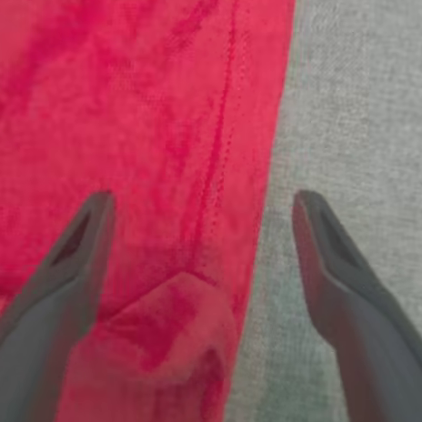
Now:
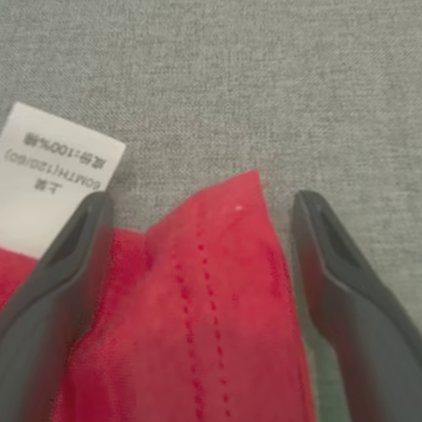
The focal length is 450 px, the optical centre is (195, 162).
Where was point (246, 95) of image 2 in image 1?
out of view
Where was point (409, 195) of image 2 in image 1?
out of view
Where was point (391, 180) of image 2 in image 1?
[417, 64]
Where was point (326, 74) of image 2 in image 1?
out of view
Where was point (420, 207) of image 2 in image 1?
out of view
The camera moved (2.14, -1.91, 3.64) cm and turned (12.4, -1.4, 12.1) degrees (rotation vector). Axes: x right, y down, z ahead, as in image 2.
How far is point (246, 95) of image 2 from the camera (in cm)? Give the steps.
In image 1: out of view, so can't triangulate
Depth by eye ≈ 12.5 cm
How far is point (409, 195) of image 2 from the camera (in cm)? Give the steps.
In image 1: out of view, so can't triangulate
Depth by eye ≈ 10.8 cm
